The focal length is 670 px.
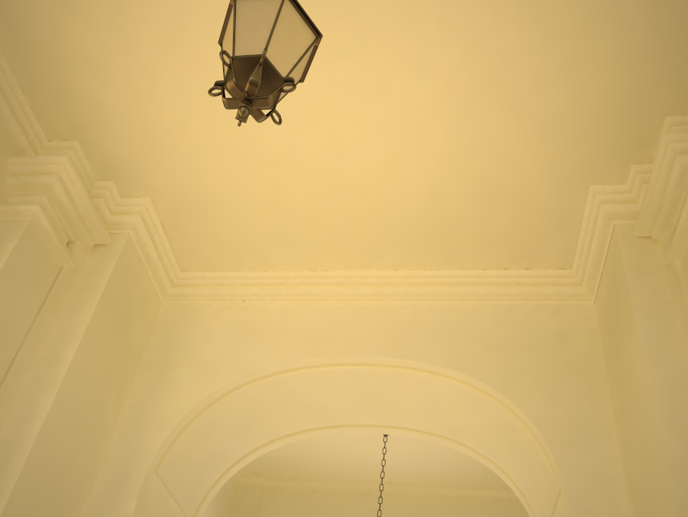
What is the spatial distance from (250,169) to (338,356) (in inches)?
75.7

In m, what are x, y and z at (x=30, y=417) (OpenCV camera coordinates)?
(-2.43, 1.22, 5.06)

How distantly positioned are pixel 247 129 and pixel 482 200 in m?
2.18

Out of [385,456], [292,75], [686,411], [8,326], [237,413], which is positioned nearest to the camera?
[292,75]

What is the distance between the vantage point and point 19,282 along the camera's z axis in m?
5.39

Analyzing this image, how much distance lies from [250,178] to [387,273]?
168cm

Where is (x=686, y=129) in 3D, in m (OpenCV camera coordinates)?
(2.66, -0.98, 5.41)

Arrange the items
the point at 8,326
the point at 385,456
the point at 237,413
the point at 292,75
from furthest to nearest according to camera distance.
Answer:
the point at 385,456 → the point at 237,413 → the point at 8,326 → the point at 292,75

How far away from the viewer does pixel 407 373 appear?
6.46 metres

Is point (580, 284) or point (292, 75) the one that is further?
point (580, 284)

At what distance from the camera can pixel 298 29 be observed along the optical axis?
3.19m

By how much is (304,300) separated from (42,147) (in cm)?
282

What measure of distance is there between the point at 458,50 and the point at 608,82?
1.17 metres

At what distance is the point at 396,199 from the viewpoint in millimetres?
6303

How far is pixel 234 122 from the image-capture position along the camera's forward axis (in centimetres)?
594

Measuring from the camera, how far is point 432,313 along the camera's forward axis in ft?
22.0

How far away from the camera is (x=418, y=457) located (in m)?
9.44

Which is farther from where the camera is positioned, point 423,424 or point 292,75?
point 423,424

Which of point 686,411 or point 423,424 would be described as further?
point 423,424

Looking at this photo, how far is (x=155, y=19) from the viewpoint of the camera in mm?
5400

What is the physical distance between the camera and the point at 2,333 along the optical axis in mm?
5140

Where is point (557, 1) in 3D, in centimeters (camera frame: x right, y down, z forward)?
(149, -177, 499)

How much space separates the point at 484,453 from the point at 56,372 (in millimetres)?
4204
